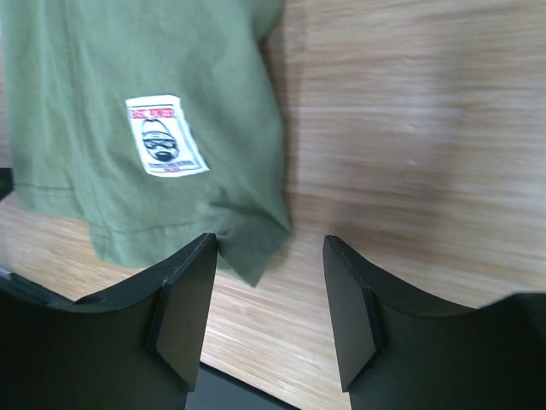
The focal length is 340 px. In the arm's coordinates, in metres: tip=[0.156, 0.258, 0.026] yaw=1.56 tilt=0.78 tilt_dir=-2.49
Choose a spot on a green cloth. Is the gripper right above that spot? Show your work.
Green cloth: at (80, 57)
Spot straight below the gripper: (279, 237)
Gap right in the image ≈ -0.112 m
Gap up in the image ≈ 0.084 m
Image right, in the arm's axes = (cos(yaw), sin(yaw)) = (cos(1.56), sin(1.56)) = (0.011, 1.000)
Image up, in the arm's axes = (-sin(yaw), cos(yaw)) = (-1.000, 0.011)
Move = gap right × image right + gap up × image up = -0.112 × (0.011, 1.000) + 0.084 × (-1.000, 0.011) = (-0.085, -0.111) m
Goal = tip + move = (0.156, 0.258) + (-0.085, -0.111) = (0.071, 0.147) m
Distance to move = √((-0.085)² + (-0.111)²) = 0.140 m
Lined up (within 0.02 m)? 0.140 ≥ 0.02, so no
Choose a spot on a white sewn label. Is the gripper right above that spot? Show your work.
White sewn label: at (169, 154)
Spot straight below the gripper: (279, 237)
Gap right in the image ≈ -0.055 m
Gap up in the image ≈ 0.036 m
Image right, in the arm's axes = (cos(yaw), sin(yaw)) = (cos(1.56), sin(1.56)) = (0.011, 1.000)
Image up, in the arm's axes = (-sin(yaw), cos(yaw)) = (-1.000, 0.011)
Move = gap right × image right + gap up × image up = -0.055 × (0.011, 1.000) + 0.036 × (-1.000, 0.011) = (-0.037, -0.055) m
Goal = tip + move = (0.156, 0.258) + (-0.037, -0.055) = (0.119, 0.203) m
Distance to move = √((-0.037)² + (-0.055)²) = 0.066 m
Lined up (within 0.02 m)? 0.066 ≥ 0.02, so no
